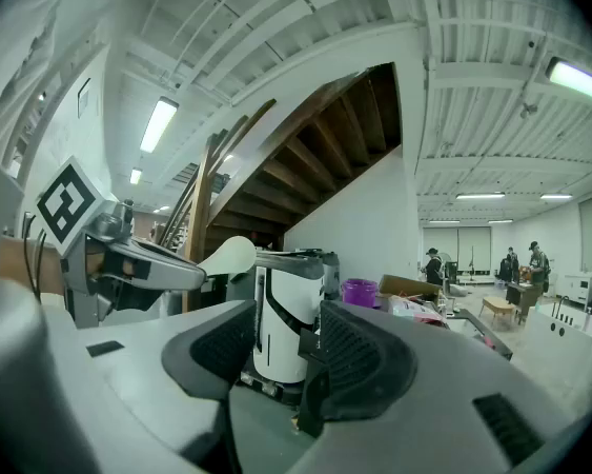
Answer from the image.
the spot at (x=160, y=174) camera range: 2.80 m
spatial distance the spot at (x=257, y=291) to the spot at (x=160, y=174): 3.87 m
lens-to-spot at (x=309, y=208) distance: 2.33 m
the spot at (x=257, y=291) distance from viewpoint: 1.01 m
shallower of the spot at (x=355, y=114) and the spot at (x=302, y=77): The spot at (x=302, y=77)
proximity winner the spot at (x=320, y=214) vs the spot at (x=395, y=122): The spot at (x=395, y=122)
